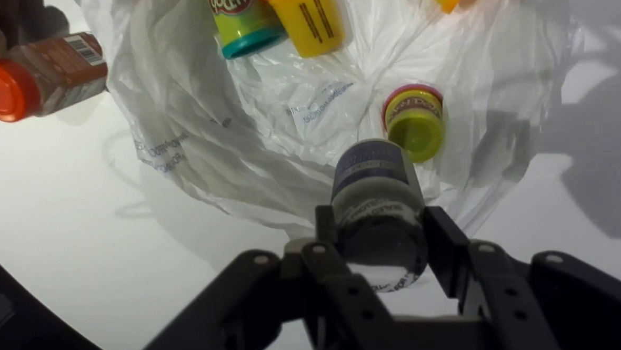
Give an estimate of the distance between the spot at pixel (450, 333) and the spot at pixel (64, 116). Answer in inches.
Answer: 17.1 inches
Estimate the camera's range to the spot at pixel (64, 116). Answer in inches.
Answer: 15.8 inches
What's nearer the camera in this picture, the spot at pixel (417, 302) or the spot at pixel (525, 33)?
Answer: the spot at pixel (525, 33)
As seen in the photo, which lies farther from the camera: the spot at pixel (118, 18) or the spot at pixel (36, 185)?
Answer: the spot at pixel (36, 185)
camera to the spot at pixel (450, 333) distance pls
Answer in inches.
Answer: 3.6 inches
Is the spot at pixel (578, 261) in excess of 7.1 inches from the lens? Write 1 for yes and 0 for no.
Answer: 0
